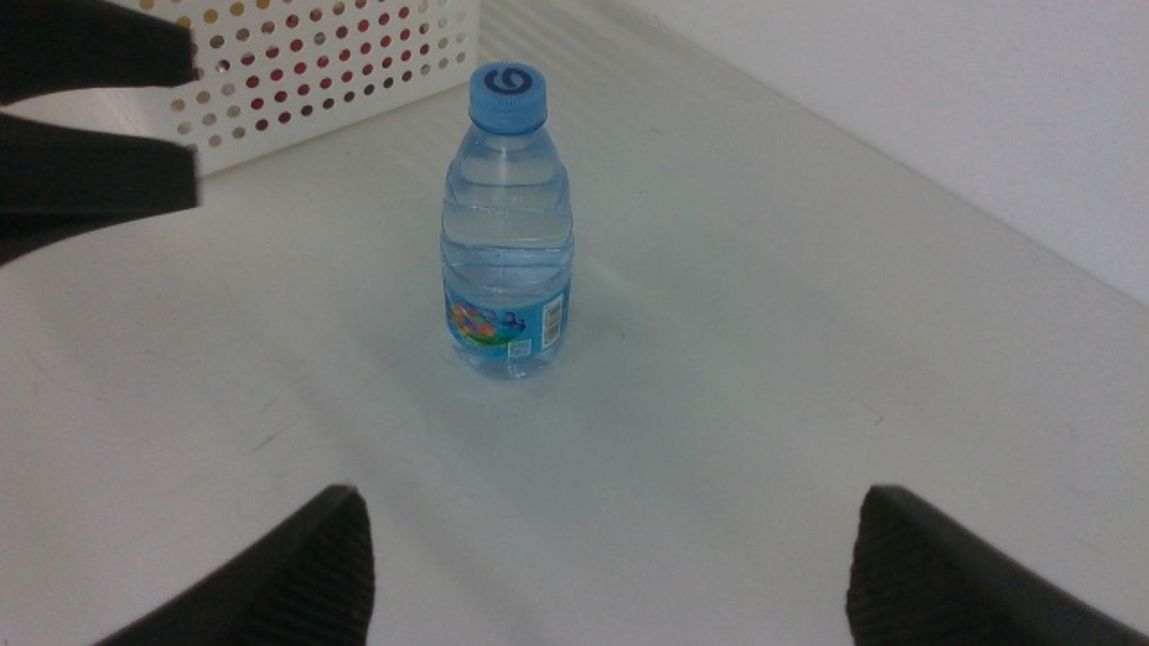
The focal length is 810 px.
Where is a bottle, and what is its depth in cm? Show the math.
Pixel: (508, 232)
Edges: (442, 218), (571, 218)
Apparent size = 571 - 442 = 129 px
True size ≈ 5.8 cm
Depth = focal length × true size / apparent size = 810 × 5.8 / 129 = 36.4 cm
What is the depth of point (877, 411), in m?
0.446
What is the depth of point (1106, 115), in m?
0.481
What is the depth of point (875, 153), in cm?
61.3
